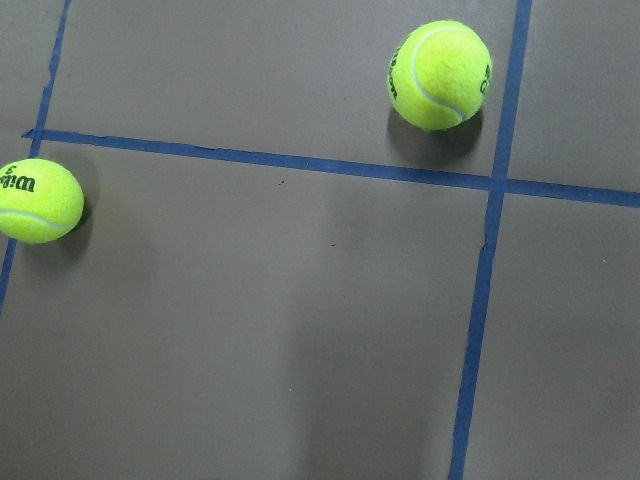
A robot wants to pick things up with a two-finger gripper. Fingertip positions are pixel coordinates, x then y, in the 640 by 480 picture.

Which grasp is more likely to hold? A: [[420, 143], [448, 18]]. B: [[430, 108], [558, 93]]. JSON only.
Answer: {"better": "A", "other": "finger_hits_object"}

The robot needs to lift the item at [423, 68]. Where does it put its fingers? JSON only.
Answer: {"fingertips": [[373, 84], [506, 80]]}

